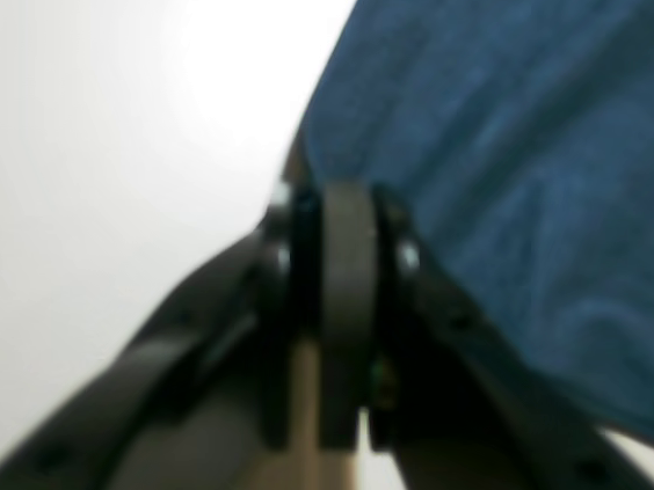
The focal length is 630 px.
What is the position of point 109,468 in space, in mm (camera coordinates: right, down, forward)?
(-21, 22, 60)

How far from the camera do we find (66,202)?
0.122m

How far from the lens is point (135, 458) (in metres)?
0.064

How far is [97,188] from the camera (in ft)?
0.407

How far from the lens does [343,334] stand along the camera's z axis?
0.101 meters

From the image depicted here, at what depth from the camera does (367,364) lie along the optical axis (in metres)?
0.102

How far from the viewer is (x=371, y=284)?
0.101 meters

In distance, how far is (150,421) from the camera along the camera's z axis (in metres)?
0.068

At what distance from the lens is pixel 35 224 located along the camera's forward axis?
0.120m

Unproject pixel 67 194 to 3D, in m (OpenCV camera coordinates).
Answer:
(-0.050, -0.010, 0.122)

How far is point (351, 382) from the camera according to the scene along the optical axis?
102mm
